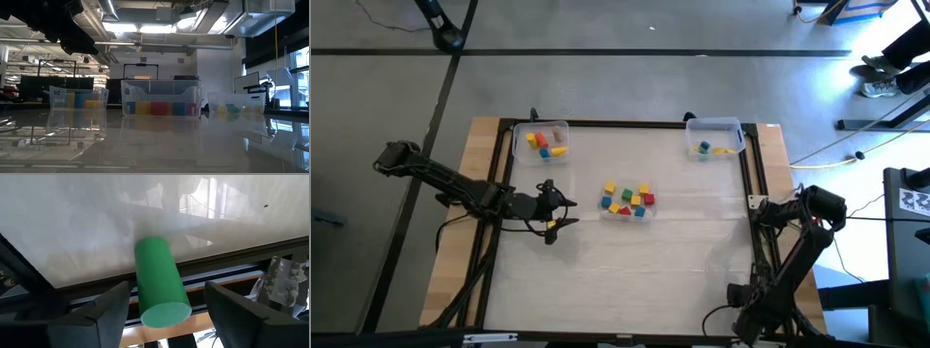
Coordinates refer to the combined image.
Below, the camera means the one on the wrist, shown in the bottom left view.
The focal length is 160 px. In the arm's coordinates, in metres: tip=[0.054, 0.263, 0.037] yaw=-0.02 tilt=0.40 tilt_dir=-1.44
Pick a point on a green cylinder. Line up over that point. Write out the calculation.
Green cylinder: pixel (157, 283)
Where the gripper would land: (169, 288)
Error right in the picture: about -0.009 m
Error up in the picture: about 0.009 m
Picture right, in the arm's axes = (cos(yaw), sin(yaw)) = (cos(-0.02), sin(-0.02)) = (1.000, -0.020)
Picture up, in the arm's axes = (-sin(yaw), cos(yaw)) = (0.020, 1.000)
Move = error right * picture right + error up * picture up = -0.009 * (1.000, -0.020) + 0.009 * (0.020, 1.000) = (-0.009, 0.009) m
Goal = tip + move = (0.054, 0.263) + (-0.009, 0.009) = (0.045, 0.272) m
Distance to move = sqrt((-0.009)^2 + 0.009^2) = 0.013 m
Already lined up (within 0.02 m)? 0.013 < 0.02, so yes
